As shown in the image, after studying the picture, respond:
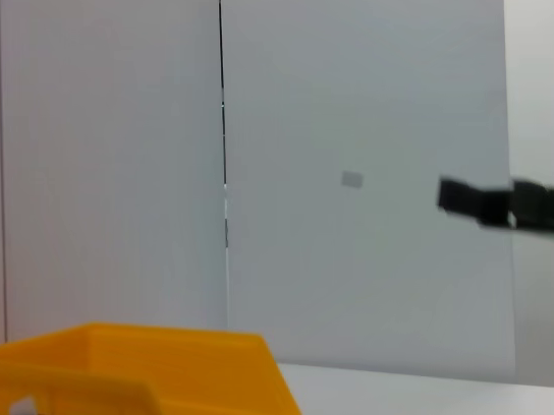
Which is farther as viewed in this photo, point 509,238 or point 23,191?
point 509,238

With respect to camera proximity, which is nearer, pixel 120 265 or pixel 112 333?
pixel 112 333

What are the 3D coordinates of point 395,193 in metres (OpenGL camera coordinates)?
(0.157, 0.018, -0.817)

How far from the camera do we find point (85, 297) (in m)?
0.650

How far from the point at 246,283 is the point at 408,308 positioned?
9.08 inches

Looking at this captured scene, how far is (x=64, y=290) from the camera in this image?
2.046 ft

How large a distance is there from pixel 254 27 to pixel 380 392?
51.6 cm

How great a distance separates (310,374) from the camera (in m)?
0.810

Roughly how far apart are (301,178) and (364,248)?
0.424 feet

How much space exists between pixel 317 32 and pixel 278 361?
462 millimetres

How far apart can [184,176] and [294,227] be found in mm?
170

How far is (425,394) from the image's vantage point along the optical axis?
2.357 feet

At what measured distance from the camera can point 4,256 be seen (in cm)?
56.3

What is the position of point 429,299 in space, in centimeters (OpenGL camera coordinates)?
(19.7, -11.9, -80.5)

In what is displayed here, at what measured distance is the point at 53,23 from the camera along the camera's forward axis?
0.615 m

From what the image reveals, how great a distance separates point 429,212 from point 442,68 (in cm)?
18.5

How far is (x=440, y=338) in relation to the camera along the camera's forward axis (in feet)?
2.625

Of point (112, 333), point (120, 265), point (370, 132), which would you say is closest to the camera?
point (112, 333)

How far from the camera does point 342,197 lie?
841 millimetres

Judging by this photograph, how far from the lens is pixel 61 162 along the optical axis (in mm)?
623

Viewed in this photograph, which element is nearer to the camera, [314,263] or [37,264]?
[37,264]

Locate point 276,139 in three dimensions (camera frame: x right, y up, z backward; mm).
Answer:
(-1, 96, -870)

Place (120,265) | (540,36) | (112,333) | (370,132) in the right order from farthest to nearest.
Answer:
(540,36) > (370,132) > (120,265) > (112,333)
